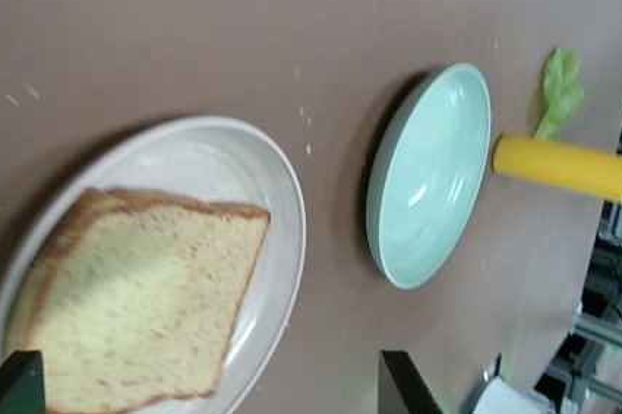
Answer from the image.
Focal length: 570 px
Input: If this photo were cut into a left photo and a right photo, which one, left or right, would the mint-green plate seen at (428, 170) mostly be missing from?
Output: left
Input: Suppose the image were accidentally flipped top-to-bottom. On which side of centre would the mint-green plate seen at (428, 170) then be, right or left?
Output: right
